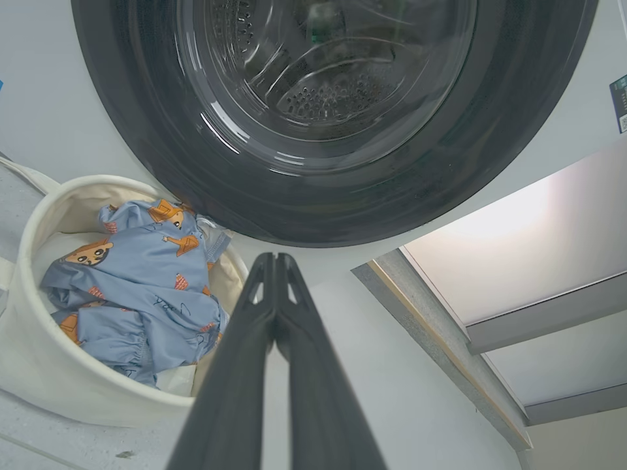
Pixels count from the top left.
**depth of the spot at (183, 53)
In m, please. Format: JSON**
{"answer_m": 0.342}

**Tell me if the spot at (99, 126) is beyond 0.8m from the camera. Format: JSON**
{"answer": false}

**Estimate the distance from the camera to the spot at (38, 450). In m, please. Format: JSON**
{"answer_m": 0.356}

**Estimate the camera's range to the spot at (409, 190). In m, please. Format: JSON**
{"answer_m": 0.400}

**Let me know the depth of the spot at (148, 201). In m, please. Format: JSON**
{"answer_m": 0.425}

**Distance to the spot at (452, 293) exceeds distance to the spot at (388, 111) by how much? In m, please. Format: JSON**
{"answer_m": 1.351}

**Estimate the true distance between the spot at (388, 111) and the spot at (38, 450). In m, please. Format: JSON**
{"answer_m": 0.596}

